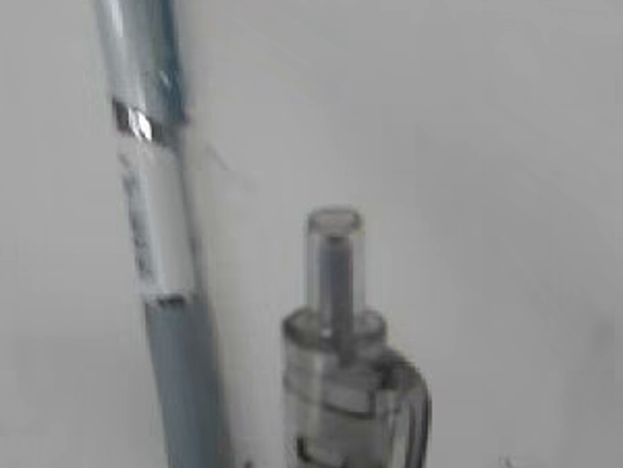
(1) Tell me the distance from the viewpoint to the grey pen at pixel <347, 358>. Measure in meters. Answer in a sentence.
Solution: The grey pen at pixel <347, 358> lies at roughly 0.103 m from the camera.
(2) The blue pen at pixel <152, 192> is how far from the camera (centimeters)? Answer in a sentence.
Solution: From the viewpoint of this photo, the blue pen at pixel <152, 192> is 21.3 cm away.
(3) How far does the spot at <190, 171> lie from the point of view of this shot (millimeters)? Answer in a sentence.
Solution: The distance between the lens and the spot at <190, 171> is 222 mm.
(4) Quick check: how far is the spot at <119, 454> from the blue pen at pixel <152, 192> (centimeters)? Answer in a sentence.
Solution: The spot at <119, 454> and the blue pen at pixel <152, 192> sit about 6.1 cm from each other.
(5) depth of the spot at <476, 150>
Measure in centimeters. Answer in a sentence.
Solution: Measured from the camera, the spot at <476, 150> is 21.2 cm away.
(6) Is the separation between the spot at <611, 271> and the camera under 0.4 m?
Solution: Yes
